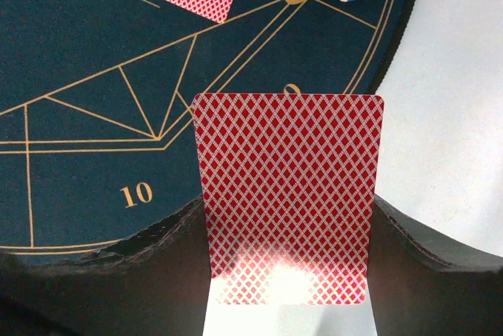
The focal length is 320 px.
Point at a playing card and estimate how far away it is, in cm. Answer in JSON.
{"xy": [288, 145], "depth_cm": 10.9}
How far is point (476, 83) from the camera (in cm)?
27.9
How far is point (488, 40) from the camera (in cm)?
27.4
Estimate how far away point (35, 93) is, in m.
0.230
